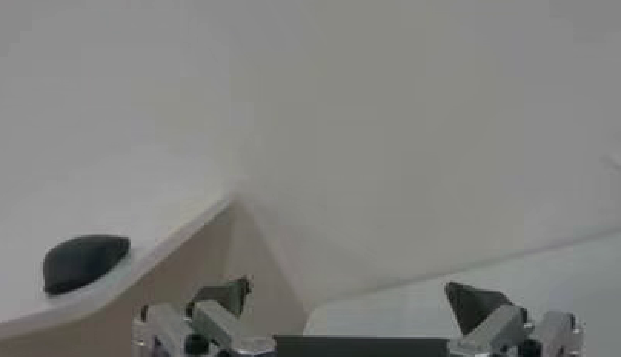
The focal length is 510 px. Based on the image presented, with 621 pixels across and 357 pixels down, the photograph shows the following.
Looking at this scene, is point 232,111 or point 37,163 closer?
point 232,111

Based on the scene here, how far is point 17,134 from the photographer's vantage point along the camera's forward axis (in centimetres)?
79.2

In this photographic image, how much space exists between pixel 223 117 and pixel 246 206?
0.135m

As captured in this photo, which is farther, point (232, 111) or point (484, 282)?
point (232, 111)

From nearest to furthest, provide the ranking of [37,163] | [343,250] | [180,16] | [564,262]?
[564,262] < [180,16] < [343,250] < [37,163]

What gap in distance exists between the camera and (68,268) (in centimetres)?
47.9

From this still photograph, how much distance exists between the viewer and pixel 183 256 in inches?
31.26

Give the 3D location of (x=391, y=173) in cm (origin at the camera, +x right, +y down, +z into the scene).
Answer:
(11.2, -0.8, 69.5)

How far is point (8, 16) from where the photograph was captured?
737mm

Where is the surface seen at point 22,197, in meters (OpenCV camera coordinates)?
(-0.461, 0.030, 0.824)

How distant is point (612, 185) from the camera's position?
645mm

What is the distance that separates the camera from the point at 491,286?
0.638 metres

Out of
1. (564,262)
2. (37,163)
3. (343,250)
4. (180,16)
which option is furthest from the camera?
(37,163)

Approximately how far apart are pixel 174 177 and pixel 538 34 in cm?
53.8

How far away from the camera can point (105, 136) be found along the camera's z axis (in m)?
0.764

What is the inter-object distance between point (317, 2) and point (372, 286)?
40.8cm

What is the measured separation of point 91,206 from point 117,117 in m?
0.155

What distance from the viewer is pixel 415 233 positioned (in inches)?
28.02

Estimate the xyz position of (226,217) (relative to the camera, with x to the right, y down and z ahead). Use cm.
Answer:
(-12.4, 5.8, 76.3)

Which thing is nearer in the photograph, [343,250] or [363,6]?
[363,6]

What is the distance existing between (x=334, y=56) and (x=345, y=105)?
0.219ft

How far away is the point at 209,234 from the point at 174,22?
31.1cm

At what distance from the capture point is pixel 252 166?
732mm
